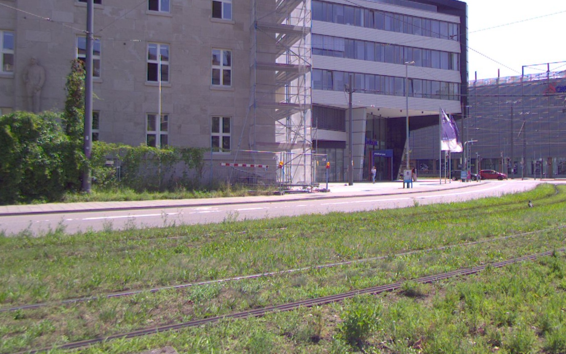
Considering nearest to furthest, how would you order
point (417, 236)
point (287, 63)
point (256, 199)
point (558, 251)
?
point (558, 251) < point (417, 236) < point (256, 199) < point (287, 63)

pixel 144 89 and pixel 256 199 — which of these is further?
pixel 144 89

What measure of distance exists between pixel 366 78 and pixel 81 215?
42.7m

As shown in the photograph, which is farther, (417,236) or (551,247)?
(417,236)

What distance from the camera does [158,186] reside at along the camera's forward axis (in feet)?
64.2

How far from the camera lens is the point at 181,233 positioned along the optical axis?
9.31 m

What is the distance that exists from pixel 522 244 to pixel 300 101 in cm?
1711

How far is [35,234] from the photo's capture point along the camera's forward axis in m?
9.11

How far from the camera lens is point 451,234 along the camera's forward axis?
910 cm

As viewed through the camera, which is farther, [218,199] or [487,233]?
[218,199]

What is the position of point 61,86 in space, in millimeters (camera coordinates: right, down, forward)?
(-8983, -3547, 18724)

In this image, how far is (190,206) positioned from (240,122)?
923 cm

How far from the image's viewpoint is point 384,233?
29.3 feet

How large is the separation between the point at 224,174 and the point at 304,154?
4.40 meters

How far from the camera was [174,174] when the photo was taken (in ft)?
65.6

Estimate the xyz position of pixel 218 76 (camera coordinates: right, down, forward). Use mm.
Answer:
(-3471, -5169, 24275)

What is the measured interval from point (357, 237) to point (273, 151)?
15090mm

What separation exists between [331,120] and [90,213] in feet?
131

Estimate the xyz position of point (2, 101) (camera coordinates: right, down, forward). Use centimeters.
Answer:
(-1297, -338, 2147)

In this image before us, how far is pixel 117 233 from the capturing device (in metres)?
9.32

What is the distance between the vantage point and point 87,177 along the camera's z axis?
58.9 feet

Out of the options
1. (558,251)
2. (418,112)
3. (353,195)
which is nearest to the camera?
(558,251)

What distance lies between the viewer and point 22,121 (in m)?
16.7
